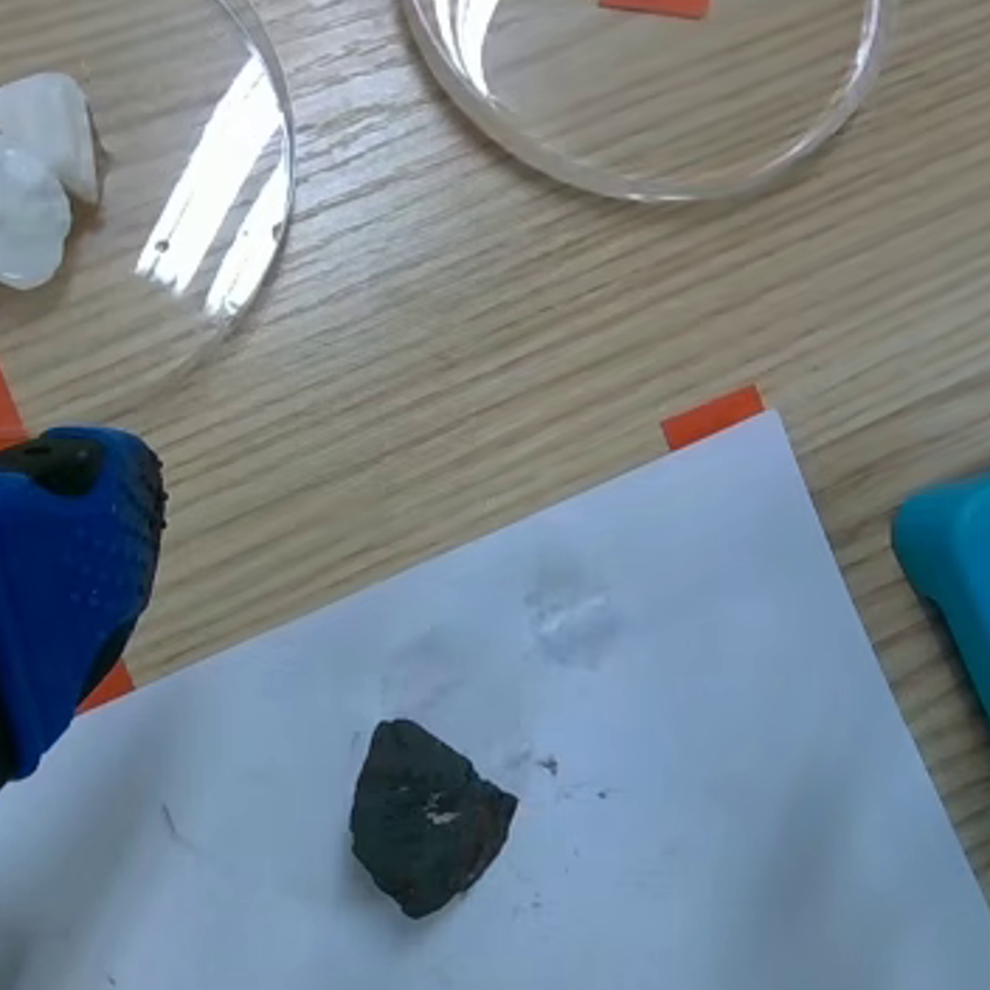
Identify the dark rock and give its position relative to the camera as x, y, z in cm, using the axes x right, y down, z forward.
[-0.9, 5.1, 16.4]
